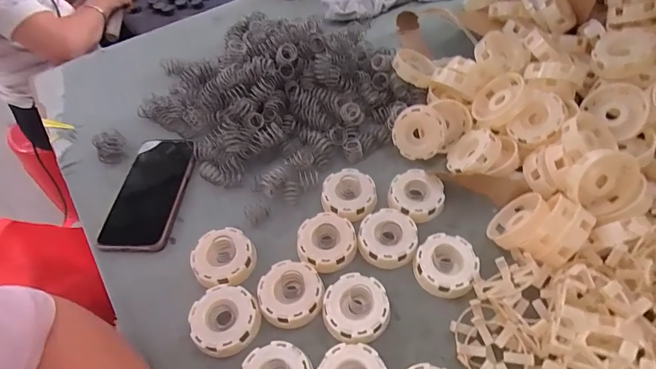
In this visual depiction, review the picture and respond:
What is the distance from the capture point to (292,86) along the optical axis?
531 mm

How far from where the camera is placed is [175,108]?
0.567 meters

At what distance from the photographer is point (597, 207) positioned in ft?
1.292

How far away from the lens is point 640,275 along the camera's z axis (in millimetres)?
327

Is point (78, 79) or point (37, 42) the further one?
point (37, 42)

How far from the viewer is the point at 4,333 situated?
27.4 centimetres

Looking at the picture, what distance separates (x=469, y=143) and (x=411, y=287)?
0.194m

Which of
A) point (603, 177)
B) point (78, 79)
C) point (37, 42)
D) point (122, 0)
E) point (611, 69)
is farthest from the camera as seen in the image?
point (122, 0)

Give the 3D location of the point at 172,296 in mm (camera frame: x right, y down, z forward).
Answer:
(-170, 123, 426)

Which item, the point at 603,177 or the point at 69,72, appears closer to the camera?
the point at 603,177

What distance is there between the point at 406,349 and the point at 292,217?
0.638ft

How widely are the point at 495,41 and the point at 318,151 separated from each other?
0.885 ft

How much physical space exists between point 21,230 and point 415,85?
3.190 feet

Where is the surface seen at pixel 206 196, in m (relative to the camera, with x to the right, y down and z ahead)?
(-0.152, 0.016, 0.489)

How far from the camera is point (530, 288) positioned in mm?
359

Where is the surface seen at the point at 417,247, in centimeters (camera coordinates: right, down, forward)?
(9.7, 6.8, 40.4)

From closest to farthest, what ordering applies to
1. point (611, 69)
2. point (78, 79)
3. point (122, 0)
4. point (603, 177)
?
1. point (603, 177)
2. point (611, 69)
3. point (78, 79)
4. point (122, 0)

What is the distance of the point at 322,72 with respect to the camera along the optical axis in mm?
522

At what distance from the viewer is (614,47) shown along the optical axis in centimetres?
45.2

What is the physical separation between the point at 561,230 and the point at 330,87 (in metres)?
0.332

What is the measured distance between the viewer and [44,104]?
24.04 inches

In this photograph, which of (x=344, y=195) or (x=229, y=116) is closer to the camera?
(x=344, y=195)

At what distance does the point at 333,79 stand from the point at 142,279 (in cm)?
34.2
